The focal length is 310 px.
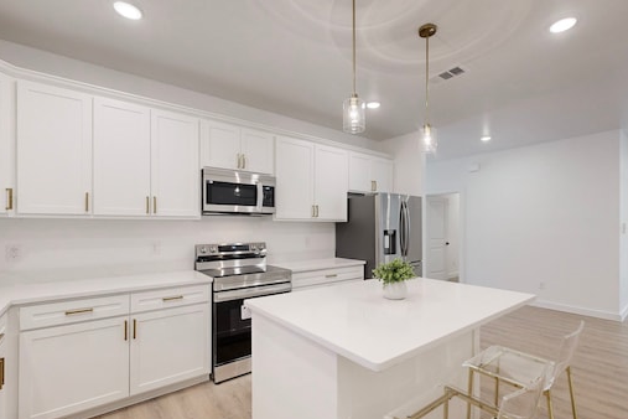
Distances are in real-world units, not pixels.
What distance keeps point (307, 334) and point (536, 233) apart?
555cm

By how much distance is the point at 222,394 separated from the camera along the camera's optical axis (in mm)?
2472

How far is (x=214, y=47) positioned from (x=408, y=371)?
8.46ft

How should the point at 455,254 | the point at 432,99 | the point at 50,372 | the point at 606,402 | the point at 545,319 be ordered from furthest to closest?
the point at 455,254 → the point at 545,319 → the point at 432,99 → the point at 606,402 → the point at 50,372

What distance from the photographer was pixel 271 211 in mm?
3321

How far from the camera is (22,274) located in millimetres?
2329

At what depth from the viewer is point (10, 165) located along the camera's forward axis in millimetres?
2103

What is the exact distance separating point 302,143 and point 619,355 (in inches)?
162

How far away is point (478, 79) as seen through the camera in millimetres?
2969

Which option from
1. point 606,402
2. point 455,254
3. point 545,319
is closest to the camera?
point 606,402

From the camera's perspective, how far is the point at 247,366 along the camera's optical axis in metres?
2.79

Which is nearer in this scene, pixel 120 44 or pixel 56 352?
pixel 56 352

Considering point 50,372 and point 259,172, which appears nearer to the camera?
point 50,372

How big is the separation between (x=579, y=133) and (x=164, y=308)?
5934 millimetres

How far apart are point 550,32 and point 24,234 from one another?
412cm

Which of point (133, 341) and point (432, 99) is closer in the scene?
point (133, 341)

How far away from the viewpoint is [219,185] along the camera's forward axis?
299 cm

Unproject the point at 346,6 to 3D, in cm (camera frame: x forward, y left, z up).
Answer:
(199, -20, 124)

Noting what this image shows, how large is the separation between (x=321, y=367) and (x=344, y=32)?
2135 mm

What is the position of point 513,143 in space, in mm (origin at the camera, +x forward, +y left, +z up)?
(5328, -3347, 1094)

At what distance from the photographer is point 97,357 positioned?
2138mm

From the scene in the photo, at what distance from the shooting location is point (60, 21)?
2164mm

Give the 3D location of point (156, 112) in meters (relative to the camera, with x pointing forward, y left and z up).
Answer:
(2.73, 1.36, 0.83)
